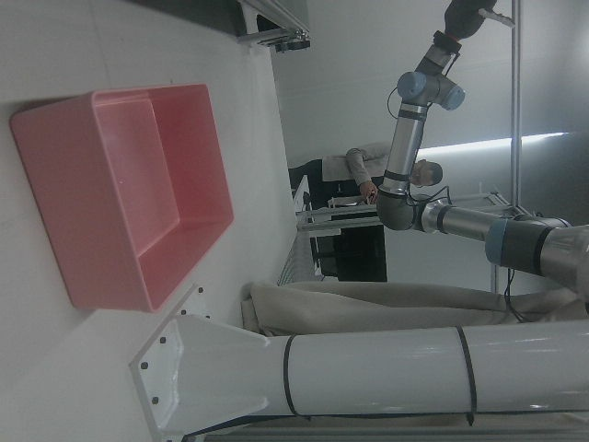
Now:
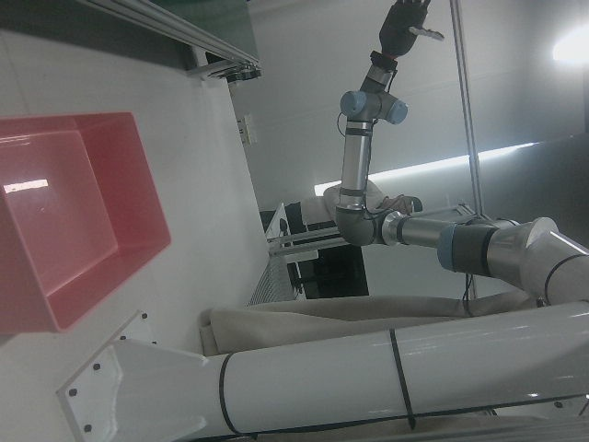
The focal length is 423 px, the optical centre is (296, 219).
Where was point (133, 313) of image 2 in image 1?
[190, 287]
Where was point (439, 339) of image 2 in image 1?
[511, 342]
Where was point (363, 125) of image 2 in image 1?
[419, 109]
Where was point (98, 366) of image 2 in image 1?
[163, 339]
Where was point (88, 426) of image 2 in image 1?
[156, 398]
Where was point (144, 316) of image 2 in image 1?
[200, 290]
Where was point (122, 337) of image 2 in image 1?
[183, 311]
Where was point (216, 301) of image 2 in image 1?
[254, 275]
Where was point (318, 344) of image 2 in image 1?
[383, 336]
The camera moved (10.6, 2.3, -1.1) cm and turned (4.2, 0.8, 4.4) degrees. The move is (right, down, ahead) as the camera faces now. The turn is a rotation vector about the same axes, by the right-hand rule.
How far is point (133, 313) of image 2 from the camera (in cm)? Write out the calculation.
In image 1: (190, 287)
Lens distortion: small
Without the rotation = (190, 287) rotated by (-4.2, -0.8, -4.4) degrees = (189, 328)
Shift in x = 189 − 133 = 56 px
Pixels from centre = 189 − 296 = -107 px
Depth = (focal length × move right − pixels from centre × move ahead) ÷ shift = (423 × 10.6 − (-107) × (-1.1)) ÷ 56 = (4483.8 − 117.7) ÷ 56 = 4366.1 ÷ 56 = 78.0 cm
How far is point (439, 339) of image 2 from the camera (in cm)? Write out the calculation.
In image 1: (511, 342)
Lens distortion: small
Without the rotation = (511, 342) rotated by (-4.2, -0.8, -4.4) degrees = (519, 358)
Shift in x = 519 − 439 = 80 px
Pixels from centre = 519 − 296 = 223 px
Depth = (focal length × move right − pixels from centre × move ahead) ÷ shift = (423 × 10.6 − 223 × (-1.1)) ÷ 80 = (4483.8 − (-245.3)) ÷ 80 = 4729.1 ÷ 80 = 59.1 cm
